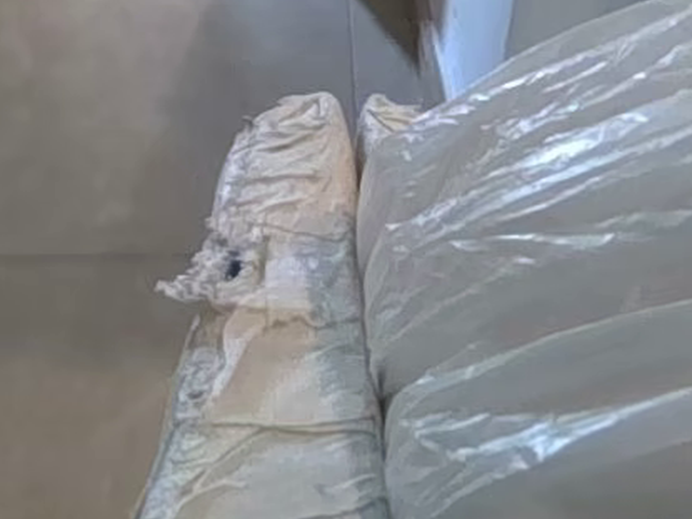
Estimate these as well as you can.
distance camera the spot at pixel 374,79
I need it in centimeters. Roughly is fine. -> Approximately 119 centimeters.
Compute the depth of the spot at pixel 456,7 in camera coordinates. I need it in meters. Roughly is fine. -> Approximately 1.01 meters.
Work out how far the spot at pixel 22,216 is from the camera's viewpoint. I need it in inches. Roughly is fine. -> 41 inches or so.
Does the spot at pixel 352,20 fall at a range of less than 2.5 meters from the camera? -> yes
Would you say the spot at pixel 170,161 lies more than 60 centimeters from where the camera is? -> yes
